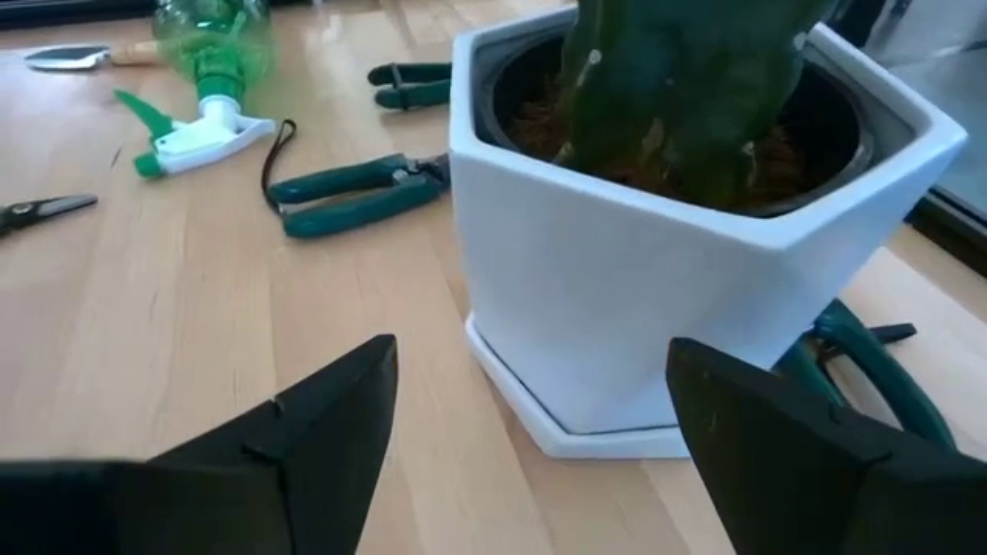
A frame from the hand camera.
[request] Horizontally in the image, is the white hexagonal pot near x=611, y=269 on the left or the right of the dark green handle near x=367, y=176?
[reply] right
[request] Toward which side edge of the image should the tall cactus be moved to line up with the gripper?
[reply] left
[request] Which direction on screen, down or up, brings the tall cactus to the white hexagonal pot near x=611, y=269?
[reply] down
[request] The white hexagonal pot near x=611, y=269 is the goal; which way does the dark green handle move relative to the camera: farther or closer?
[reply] closer
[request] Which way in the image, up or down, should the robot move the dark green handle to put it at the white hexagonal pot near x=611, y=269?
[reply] down
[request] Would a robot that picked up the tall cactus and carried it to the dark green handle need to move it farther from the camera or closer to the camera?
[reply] farther
